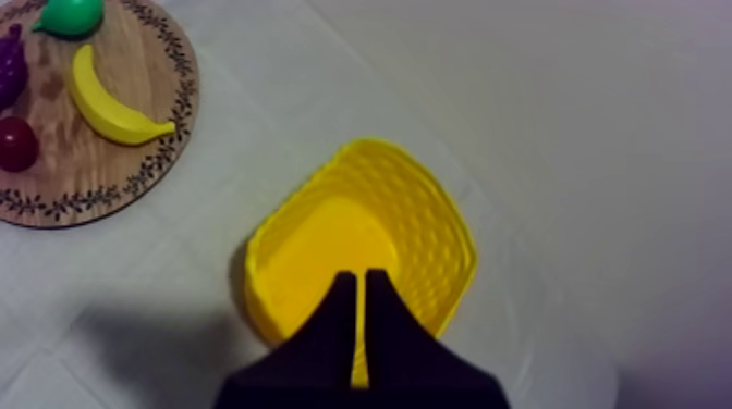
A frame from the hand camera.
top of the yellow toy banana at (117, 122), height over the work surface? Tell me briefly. It reaches 37 millimetres.
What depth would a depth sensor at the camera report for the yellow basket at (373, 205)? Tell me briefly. About 475 millimetres.
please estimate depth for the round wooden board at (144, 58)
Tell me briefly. 390 millimetres or so.
